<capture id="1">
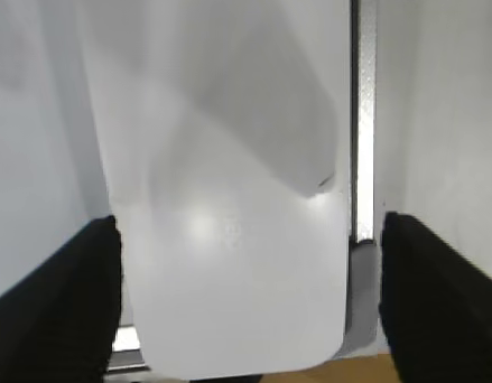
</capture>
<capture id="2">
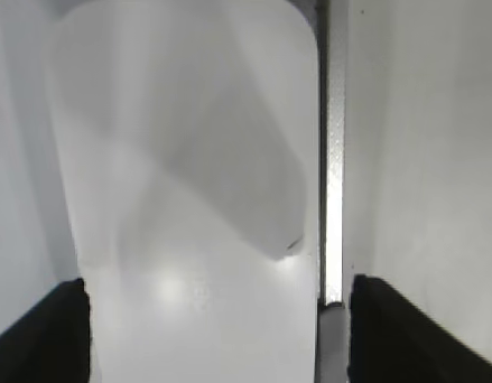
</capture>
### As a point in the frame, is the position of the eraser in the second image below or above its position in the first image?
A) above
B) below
B

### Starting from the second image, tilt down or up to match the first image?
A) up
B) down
B

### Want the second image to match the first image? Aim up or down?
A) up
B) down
B

